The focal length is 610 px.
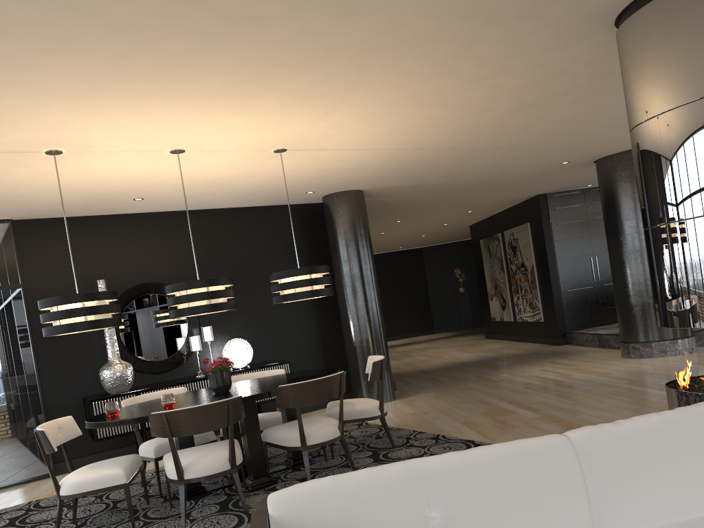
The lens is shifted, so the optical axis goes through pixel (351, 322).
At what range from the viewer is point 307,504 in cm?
177

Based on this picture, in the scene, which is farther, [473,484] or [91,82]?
[91,82]

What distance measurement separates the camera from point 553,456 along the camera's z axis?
1.87 metres

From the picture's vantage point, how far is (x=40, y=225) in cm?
649

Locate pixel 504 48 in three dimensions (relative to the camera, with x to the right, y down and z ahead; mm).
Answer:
(951, -1701, 3772)

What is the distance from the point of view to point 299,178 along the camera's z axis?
21.4ft

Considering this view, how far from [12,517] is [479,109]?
5.09m

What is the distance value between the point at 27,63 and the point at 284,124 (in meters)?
1.94

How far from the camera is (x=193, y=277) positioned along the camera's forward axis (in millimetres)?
7291

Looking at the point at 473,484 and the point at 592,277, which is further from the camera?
the point at 592,277

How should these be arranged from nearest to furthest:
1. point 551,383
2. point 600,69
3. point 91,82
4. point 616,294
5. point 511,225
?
point 91,82 → point 600,69 → point 551,383 → point 616,294 → point 511,225

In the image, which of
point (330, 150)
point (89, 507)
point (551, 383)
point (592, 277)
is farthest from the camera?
point (592, 277)

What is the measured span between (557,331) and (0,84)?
31.6ft

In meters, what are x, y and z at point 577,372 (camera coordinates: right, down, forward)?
(2.88, 0.65, 7.75)

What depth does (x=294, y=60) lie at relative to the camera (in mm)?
3458

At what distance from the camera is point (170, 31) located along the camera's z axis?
2.91 meters

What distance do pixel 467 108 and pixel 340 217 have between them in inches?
116

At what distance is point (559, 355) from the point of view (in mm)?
9613

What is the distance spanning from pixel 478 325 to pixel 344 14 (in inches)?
644

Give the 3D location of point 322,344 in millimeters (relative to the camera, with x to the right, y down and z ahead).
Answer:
(-400, 302, 8110)

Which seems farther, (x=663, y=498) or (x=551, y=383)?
(x=551, y=383)

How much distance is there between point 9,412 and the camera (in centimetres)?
625

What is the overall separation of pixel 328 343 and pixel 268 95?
15.0 feet
